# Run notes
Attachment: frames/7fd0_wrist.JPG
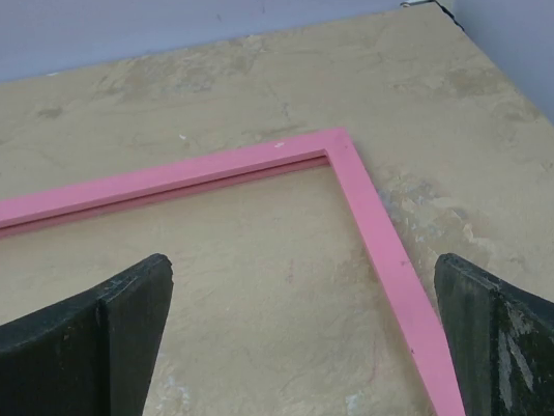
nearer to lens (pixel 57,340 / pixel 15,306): pixel 57,340
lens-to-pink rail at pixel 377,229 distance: 28 cm
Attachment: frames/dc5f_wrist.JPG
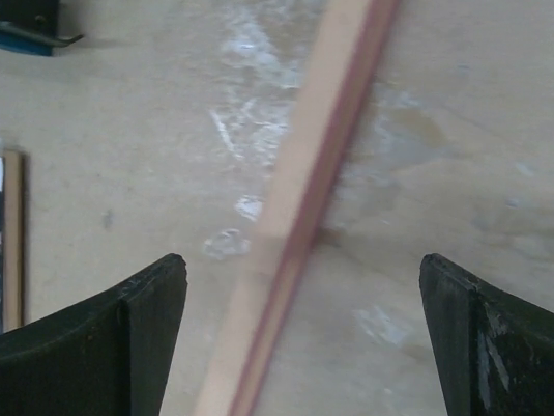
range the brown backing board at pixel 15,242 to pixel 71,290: 4 cm
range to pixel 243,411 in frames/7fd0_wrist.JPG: 23 cm
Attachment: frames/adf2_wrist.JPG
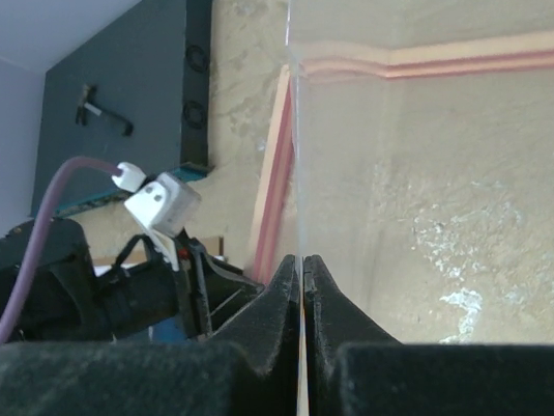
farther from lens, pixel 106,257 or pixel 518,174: pixel 106,257
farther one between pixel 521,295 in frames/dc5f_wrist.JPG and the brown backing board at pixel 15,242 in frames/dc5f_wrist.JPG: the brown backing board at pixel 15,242 in frames/dc5f_wrist.JPG
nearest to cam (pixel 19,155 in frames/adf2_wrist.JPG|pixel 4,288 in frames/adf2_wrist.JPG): pixel 4,288 in frames/adf2_wrist.JPG
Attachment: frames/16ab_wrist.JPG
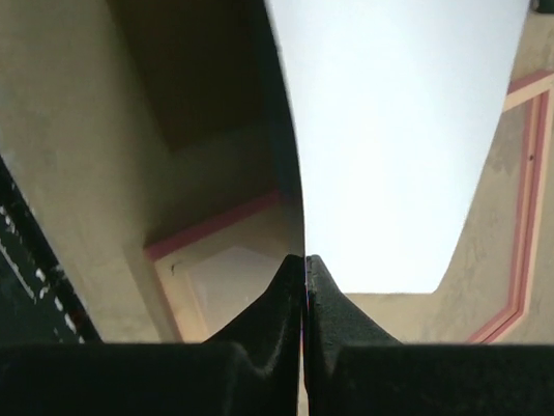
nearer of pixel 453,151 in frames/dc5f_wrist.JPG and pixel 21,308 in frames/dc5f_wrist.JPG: pixel 453,151 in frames/dc5f_wrist.JPG
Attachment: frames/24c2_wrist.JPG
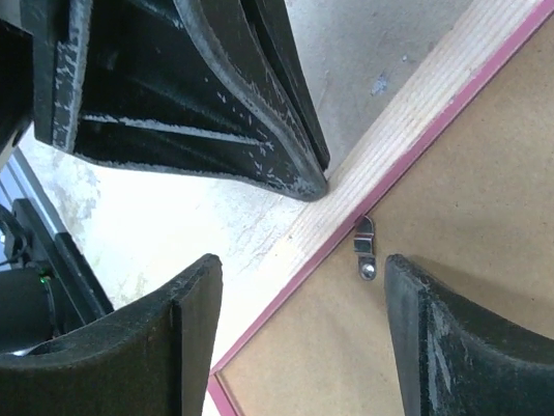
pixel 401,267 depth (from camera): 13 cm
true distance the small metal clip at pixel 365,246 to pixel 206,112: 7 cm
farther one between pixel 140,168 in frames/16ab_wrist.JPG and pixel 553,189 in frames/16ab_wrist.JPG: pixel 553,189 in frames/16ab_wrist.JPG
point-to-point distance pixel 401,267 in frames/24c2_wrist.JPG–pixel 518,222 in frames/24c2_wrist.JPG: 4 cm
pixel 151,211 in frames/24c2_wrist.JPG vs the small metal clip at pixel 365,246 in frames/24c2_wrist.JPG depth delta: 12 cm
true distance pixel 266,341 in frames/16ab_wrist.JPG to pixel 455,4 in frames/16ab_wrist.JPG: 35 cm
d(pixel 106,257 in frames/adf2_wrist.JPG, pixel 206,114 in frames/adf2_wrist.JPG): 29 cm
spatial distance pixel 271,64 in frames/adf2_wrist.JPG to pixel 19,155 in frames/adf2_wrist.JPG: 60 cm
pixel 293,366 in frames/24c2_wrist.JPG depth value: 19 cm
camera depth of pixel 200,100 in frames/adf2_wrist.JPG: 60 cm
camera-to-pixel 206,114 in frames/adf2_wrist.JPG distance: 60 cm
